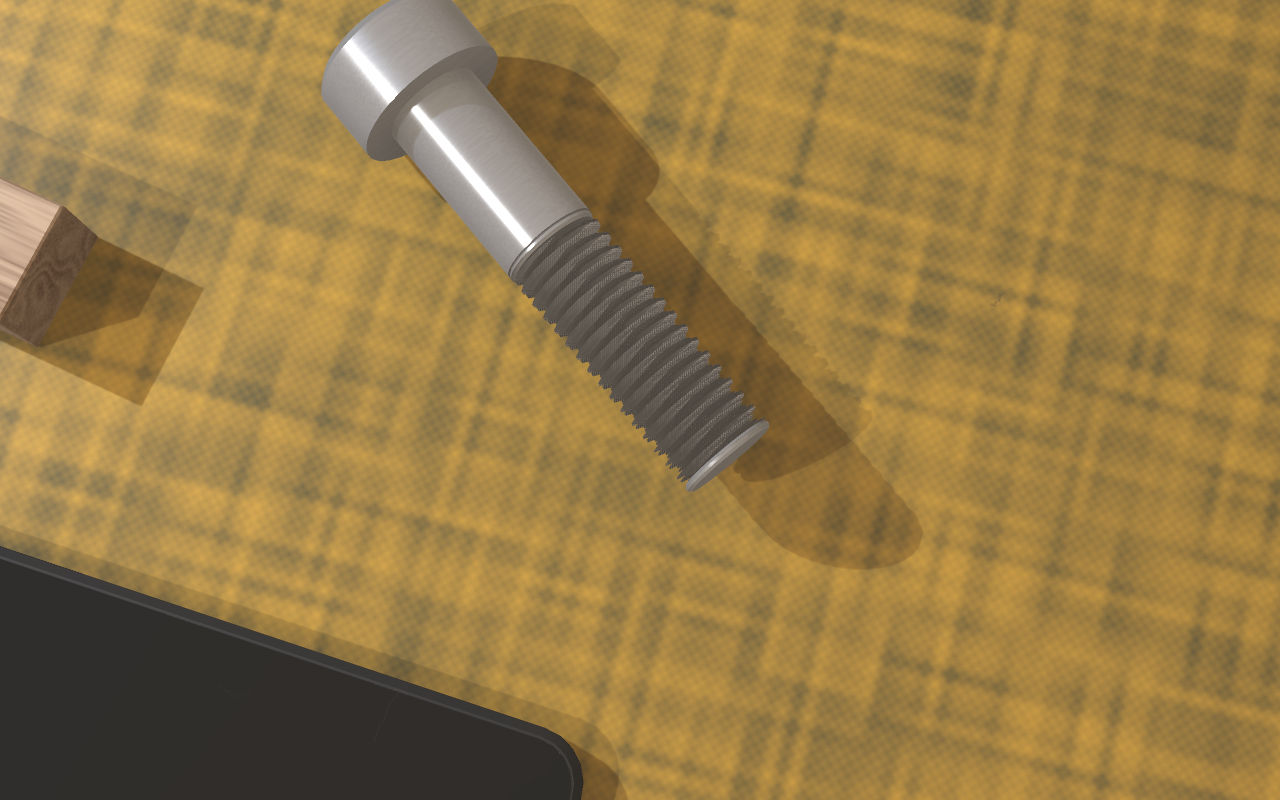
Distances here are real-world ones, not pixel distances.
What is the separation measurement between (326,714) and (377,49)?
0.120 metres

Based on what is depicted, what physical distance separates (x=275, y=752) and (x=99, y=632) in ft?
0.128

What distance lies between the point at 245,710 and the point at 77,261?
93 millimetres

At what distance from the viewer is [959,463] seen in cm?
30.9

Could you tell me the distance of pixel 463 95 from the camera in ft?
0.975

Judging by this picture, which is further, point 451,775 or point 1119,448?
point 1119,448

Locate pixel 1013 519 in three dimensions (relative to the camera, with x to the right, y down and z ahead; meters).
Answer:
(0.071, 0.023, 0.307)

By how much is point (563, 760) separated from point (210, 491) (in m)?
0.084

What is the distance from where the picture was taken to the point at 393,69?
291mm

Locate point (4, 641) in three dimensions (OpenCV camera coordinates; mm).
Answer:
(-115, 44, 294)

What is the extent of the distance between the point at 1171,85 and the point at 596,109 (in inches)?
4.53

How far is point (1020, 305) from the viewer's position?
12.41 inches

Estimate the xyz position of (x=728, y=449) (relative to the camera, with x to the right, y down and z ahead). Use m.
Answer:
(0.016, 0.009, 0.284)

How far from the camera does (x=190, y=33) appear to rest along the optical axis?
325 millimetres

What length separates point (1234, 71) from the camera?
32.5cm

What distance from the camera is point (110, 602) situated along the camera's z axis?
0.968 feet

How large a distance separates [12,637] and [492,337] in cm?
10.3

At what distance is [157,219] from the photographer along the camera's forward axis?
0.318m

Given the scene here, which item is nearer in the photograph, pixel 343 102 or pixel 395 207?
pixel 343 102

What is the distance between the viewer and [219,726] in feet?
0.955
